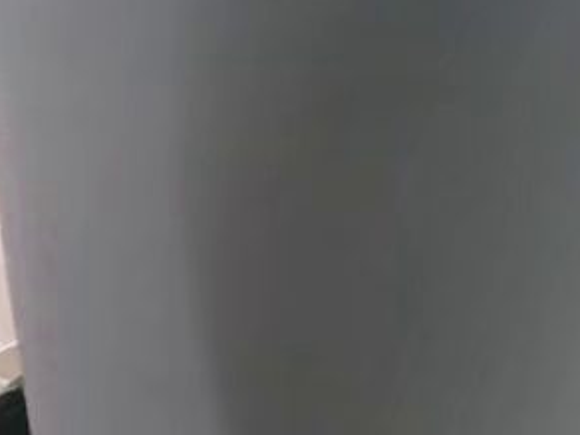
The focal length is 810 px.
What depth does the camera see pixel (471, 151) at in centimeters? Number only.
4.7
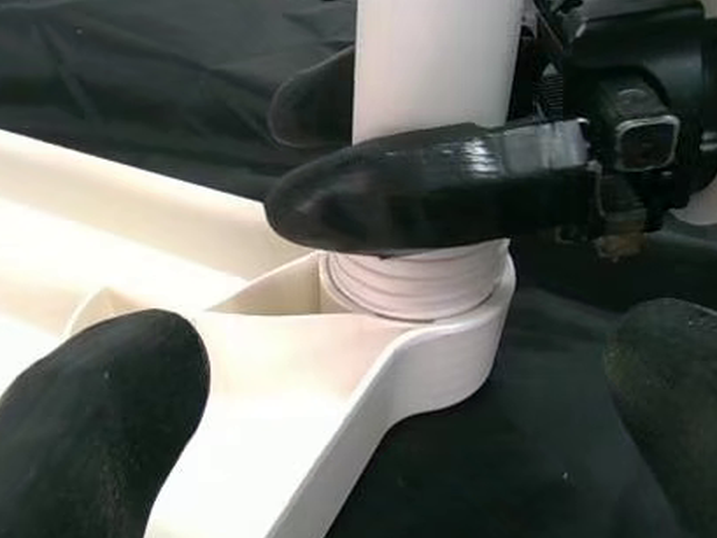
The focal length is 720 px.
What depth does the camera see pixel (114, 167) at in centimeters? Number only.
24.2
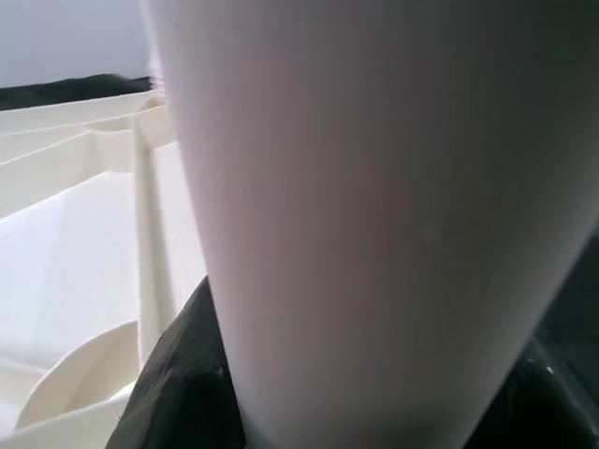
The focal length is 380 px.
What depth does the camera see pixel (491, 235) at in centimeters? Number only.
4.8
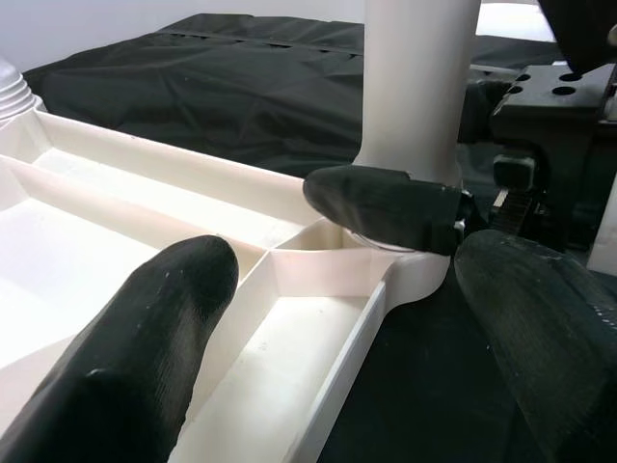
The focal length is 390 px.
What depth does the camera see pixel (147, 168) at in centimeters? Number only.
25.6
